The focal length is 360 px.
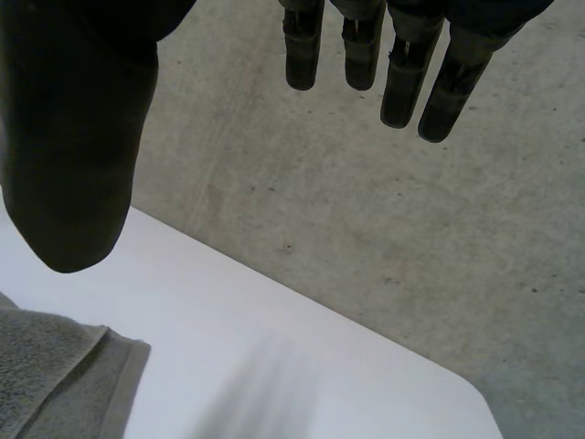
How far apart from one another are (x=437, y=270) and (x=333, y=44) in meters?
0.45

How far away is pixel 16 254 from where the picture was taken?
1.611 ft

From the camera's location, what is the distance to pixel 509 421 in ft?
2.23

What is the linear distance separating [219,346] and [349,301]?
1.029 ft

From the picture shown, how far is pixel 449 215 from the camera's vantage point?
0.65 m

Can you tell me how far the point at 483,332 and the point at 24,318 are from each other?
71.2 centimetres

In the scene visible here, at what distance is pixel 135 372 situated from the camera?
0.38 metres

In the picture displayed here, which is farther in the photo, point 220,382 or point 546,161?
point 546,161

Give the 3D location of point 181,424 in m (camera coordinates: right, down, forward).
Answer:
(-0.106, 0.204, 0.350)

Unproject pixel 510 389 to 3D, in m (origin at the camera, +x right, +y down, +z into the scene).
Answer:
(0.416, 0.325, 0.671)

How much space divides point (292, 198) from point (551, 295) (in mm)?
497

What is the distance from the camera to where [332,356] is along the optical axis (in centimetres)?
56.0

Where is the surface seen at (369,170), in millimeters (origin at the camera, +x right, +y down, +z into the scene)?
(148, -84, 663)

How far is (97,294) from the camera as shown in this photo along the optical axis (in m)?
0.48

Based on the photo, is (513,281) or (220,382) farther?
(513,281)

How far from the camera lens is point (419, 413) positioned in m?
0.51

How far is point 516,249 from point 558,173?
0.14 meters

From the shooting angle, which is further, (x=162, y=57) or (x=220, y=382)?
(x=162, y=57)

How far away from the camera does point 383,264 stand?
0.69m

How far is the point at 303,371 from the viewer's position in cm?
49.6

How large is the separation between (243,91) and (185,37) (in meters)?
0.16
